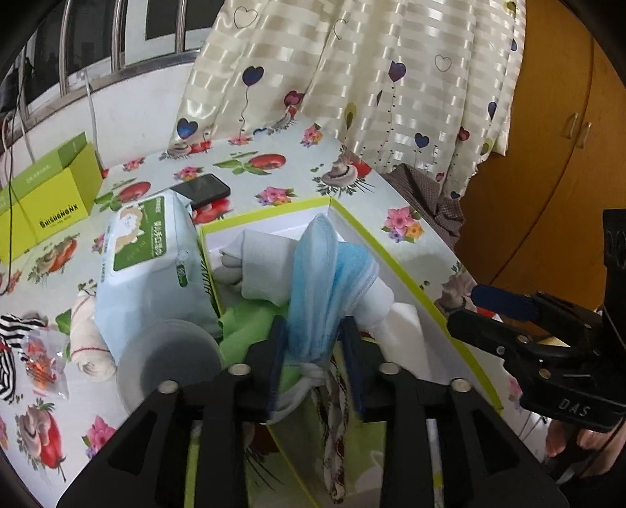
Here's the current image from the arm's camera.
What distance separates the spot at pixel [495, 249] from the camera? 72.3 centimetres.
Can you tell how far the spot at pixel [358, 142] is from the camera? 51.5 centimetres.
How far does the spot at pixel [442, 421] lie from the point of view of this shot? 5.9 centimetres.
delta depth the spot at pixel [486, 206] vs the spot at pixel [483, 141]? 14.7 centimetres.
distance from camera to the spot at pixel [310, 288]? 11.9 centimetres.
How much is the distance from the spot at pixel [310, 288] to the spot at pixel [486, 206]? 90.4 centimetres.
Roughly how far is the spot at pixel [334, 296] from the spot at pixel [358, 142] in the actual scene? 50.7 centimetres.
